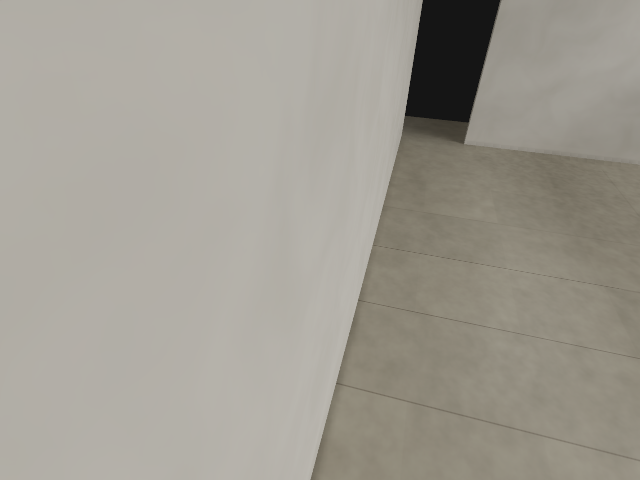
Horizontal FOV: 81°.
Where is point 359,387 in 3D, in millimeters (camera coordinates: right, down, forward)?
(194, 726, 1845)

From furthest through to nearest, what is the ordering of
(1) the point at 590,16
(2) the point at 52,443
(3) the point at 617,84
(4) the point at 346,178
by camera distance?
(3) the point at 617,84
(1) the point at 590,16
(4) the point at 346,178
(2) the point at 52,443

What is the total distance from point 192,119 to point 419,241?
2706 millimetres

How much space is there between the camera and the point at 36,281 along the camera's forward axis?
0.186m

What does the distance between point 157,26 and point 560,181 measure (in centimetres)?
433.9

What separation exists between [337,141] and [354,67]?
0.198 metres

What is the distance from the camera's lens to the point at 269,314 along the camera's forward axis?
1.888 feet

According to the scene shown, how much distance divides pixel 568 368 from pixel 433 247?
113.2cm

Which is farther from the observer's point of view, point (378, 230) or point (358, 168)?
point (378, 230)

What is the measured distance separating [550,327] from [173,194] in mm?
2461

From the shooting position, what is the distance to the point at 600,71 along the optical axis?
375.8cm

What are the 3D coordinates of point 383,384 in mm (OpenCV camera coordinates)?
(315, 718, 1862)

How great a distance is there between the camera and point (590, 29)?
359.5cm

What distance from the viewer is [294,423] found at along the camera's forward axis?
37.18 inches

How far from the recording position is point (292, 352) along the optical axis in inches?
30.68

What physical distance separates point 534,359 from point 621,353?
0.505 m

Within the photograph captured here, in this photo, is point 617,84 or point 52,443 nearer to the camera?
point 52,443

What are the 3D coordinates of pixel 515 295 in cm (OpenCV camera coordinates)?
(125.2, 35.5, 240.1)

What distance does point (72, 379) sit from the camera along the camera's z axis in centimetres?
21.9

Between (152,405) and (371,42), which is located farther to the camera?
(371,42)

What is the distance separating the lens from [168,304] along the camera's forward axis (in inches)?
11.91

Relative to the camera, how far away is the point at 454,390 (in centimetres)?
184.5

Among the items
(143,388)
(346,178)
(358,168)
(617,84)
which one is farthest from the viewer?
(617,84)
